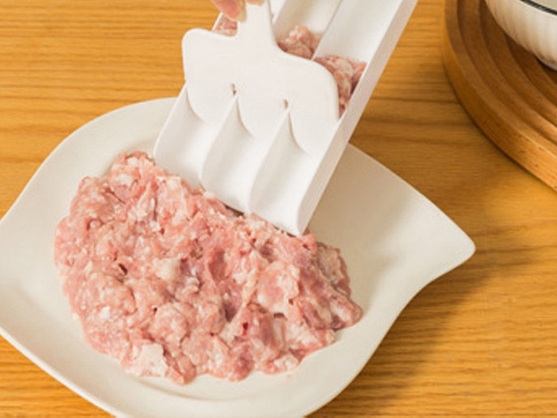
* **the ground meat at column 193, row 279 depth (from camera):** 106 centimetres.
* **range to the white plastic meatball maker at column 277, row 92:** 107 centimetres.
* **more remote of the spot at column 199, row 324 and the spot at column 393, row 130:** The spot at column 393, row 130.
